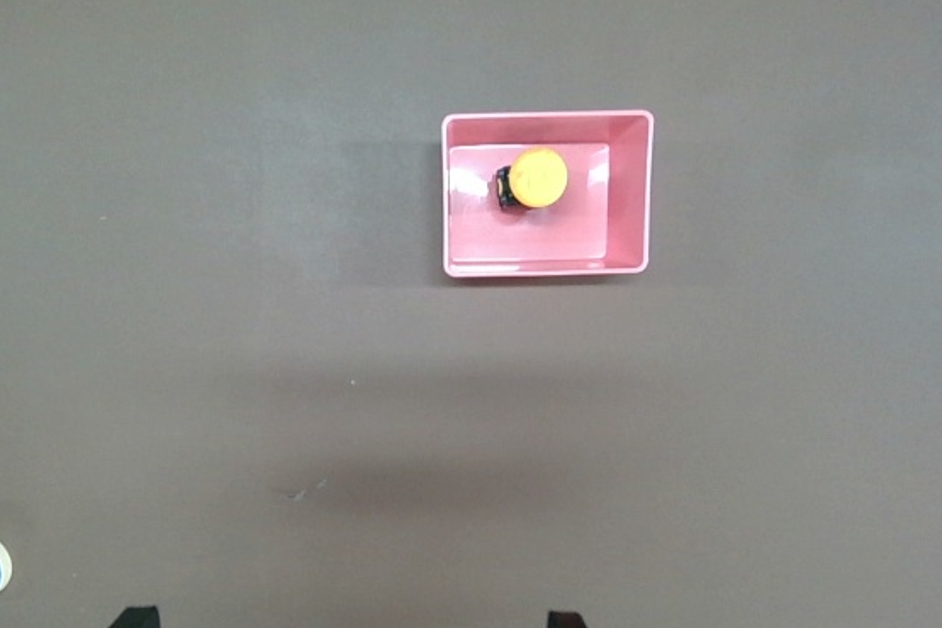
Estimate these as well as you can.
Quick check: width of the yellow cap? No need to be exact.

0.04 meters

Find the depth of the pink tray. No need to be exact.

0.52 meters

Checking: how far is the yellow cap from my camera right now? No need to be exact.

0.44 meters

